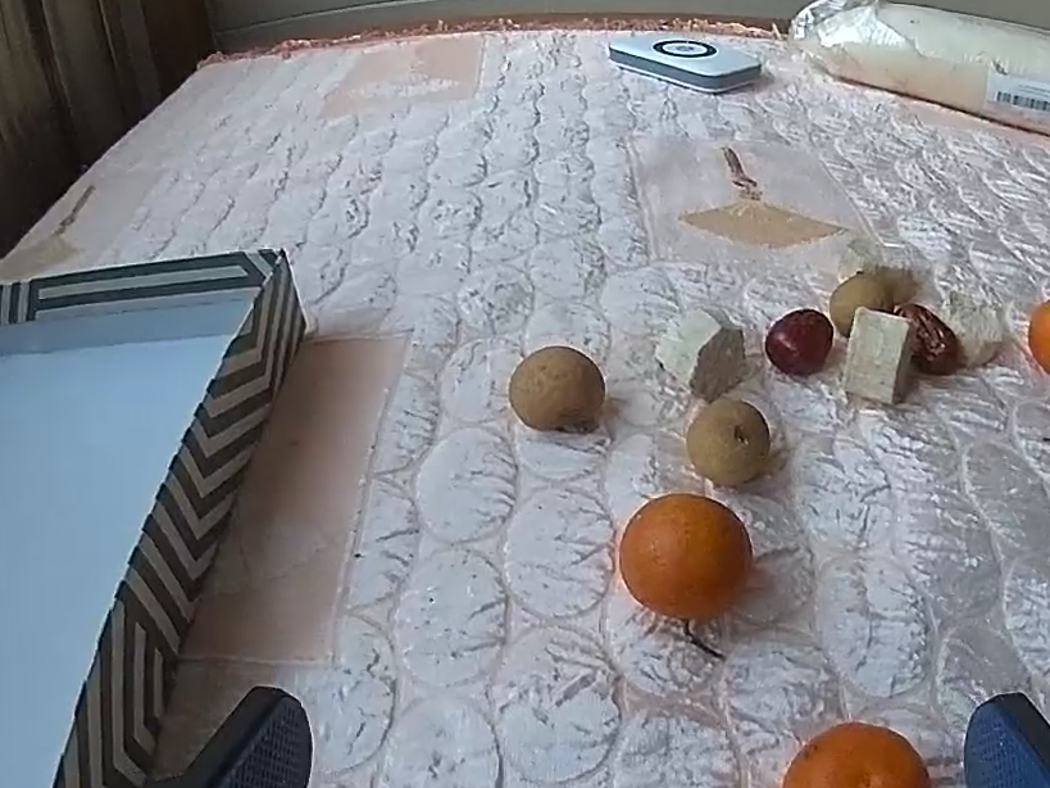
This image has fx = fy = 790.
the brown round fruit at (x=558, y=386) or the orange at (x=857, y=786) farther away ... the brown round fruit
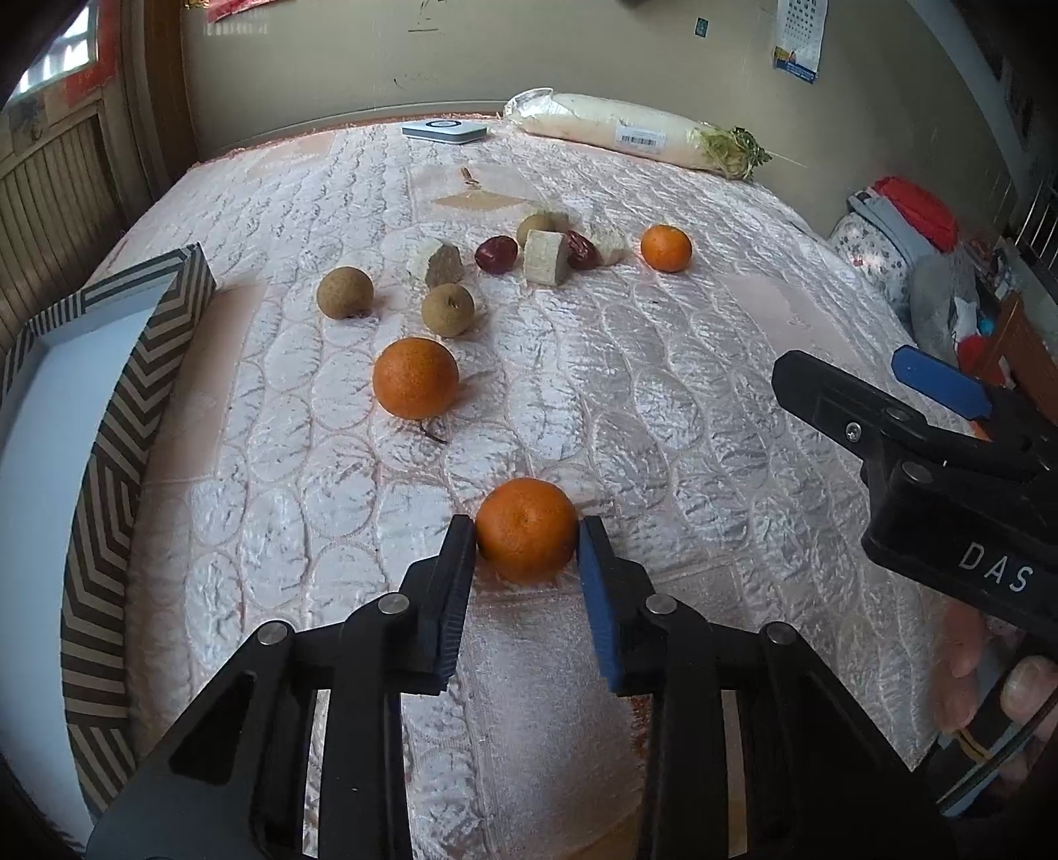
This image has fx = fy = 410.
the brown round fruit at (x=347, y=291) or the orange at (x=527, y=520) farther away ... the brown round fruit
